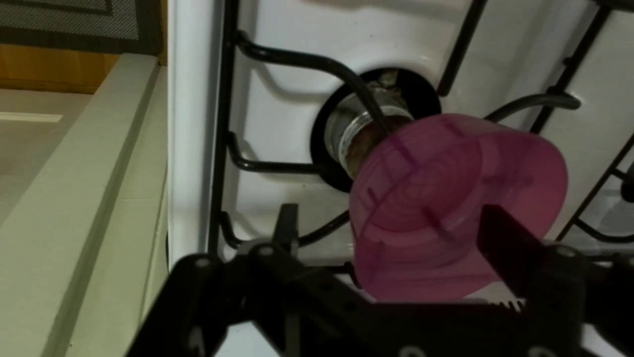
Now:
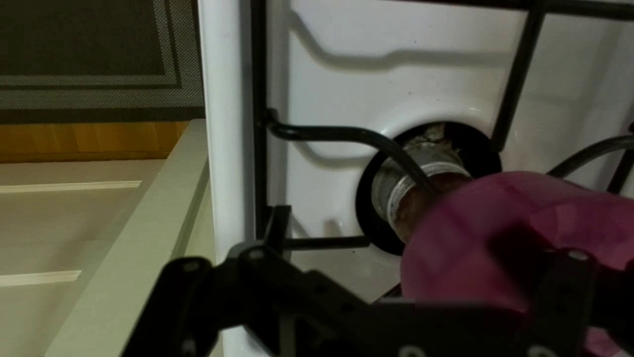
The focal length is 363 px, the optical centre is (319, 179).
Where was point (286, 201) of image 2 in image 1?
[245, 130]
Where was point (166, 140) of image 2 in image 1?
[92, 73]
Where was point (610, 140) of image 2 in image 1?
[532, 96]
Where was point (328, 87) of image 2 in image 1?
[296, 18]
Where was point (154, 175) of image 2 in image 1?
[80, 109]
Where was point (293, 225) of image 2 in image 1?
[250, 156]
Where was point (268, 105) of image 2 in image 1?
[239, 27]
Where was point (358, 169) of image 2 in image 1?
[316, 106]
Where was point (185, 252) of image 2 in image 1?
[120, 187]
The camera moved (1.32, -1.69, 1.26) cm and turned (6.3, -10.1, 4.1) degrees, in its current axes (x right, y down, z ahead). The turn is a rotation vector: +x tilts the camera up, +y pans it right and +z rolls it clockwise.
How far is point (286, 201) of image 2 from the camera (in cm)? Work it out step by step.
In image 1: (245, 130)
Lens distortion: small
Corrected for the turn = (245, 130) rotated by (-6.3, 10.1, -4.1) degrees = (309, 174)
Parallax in y = 174 - 201 = -27 px
Pixels from centre = 174 - 179 = -5 px
Depth = (focal length * move down - pixels from centre * move ahead) / parallax = (363 * (-1.69) - (-5) * 1.26) / (-27) = (-613.47 - (-6.3)) / (-27) = -607.17 / (-27) = 22.5 cm
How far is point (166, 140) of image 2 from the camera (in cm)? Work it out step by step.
In image 1: (92, 73)
Lens distortion: small
Corrected for the turn = (92, 73) rotated by (-6.3, 10.1, -4.1) degrees = (172, 135)
Parallax in x = 172 - 166 = 6 px, too small to triangulate
Depth: about 111.2 cm
